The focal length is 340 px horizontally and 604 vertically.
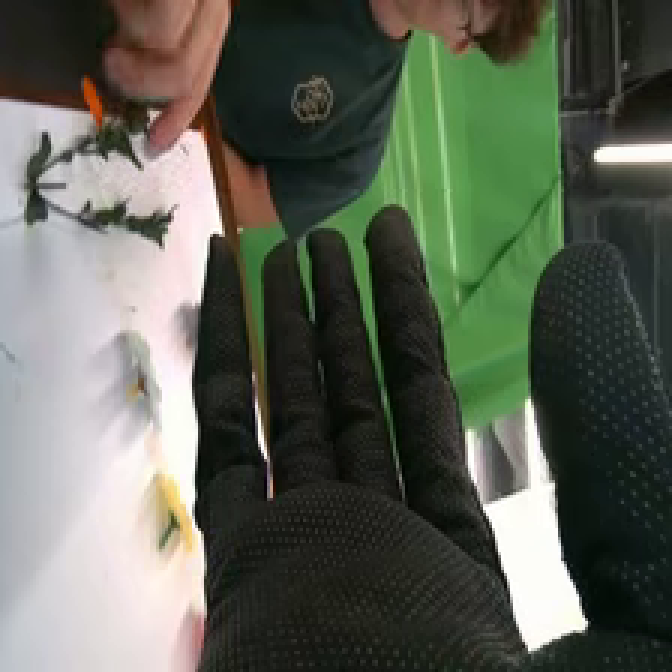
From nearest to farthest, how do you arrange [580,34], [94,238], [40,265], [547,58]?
[40,265]
[94,238]
[547,58]
[580,34]

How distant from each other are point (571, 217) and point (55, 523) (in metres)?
3.25

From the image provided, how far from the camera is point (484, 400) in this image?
152.1 centimetres

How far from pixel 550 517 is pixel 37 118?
12.175 feet

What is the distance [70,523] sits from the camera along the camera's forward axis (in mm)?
188

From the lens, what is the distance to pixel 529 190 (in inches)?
55.25

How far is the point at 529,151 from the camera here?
1.38 metres

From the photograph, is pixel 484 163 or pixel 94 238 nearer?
pixel 94 238

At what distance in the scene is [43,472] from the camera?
0.18 meters

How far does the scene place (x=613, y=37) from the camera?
2348 mm

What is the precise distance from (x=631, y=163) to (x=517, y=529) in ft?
6.26

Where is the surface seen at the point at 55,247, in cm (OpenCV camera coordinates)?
(-17.2, -2.9, 20.3)

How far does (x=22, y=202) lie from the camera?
0.614 ft

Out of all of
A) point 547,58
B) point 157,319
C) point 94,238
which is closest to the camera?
point 94,238

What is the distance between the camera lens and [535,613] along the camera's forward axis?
253.3 cm

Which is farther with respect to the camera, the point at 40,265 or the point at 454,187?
the point at 454,187

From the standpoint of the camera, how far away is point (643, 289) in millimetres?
2388

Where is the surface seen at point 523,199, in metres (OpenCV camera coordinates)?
(0.770, -0.316, 1.408)

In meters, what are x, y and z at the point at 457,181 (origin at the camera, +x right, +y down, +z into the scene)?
(0.489, -0.355, 1.398)

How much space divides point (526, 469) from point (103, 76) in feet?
13.59

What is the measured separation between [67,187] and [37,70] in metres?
0.04

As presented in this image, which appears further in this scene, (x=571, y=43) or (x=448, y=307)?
(x=571, y=43)

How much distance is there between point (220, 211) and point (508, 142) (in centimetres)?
130.8
